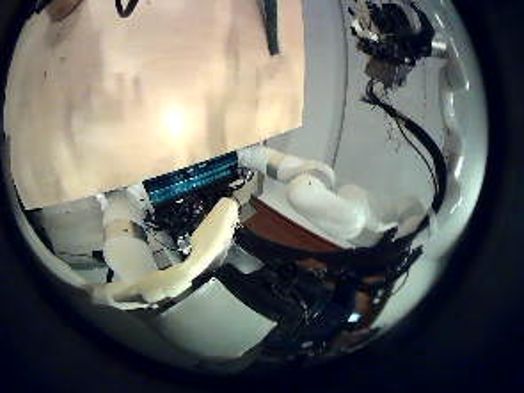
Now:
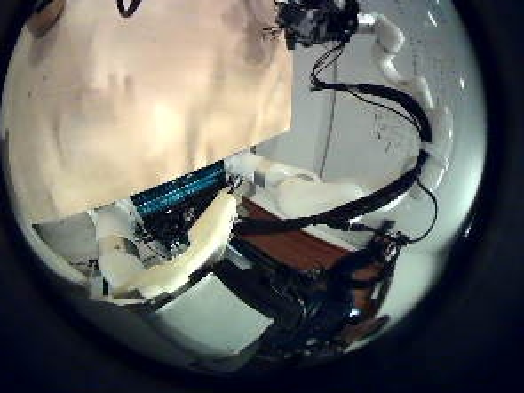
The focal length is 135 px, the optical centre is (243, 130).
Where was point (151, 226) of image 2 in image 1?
[161, 215]
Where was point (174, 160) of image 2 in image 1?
[190, 147]
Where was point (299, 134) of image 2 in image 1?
[309, 132]
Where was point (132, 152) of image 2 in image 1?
[149, 136]
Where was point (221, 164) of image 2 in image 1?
[233, 155]
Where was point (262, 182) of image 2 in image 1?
[274, 174]
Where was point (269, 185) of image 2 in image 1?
[281, 180]
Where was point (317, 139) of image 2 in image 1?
[327, 138]
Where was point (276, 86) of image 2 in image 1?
[289, 81]
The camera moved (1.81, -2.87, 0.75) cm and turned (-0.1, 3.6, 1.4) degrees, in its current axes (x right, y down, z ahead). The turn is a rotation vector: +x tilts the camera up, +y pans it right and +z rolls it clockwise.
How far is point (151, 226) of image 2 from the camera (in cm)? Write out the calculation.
Same point in image 1: (161, 215)
Lens distortion: too large to triangulate
Estimated depth ≈ 30.6 cm
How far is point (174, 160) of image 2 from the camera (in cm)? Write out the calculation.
Same point in image 1: (190, 147)
Lens distortion: too large to triangulate
Estimated depth ≈ 30.2 cm
